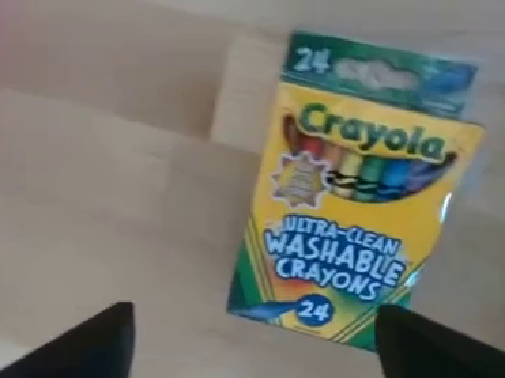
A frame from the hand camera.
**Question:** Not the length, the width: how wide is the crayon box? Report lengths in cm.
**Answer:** 6.9

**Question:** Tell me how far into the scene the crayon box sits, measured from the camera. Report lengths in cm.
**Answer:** 16.0

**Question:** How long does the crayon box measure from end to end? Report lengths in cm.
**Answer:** 11.7

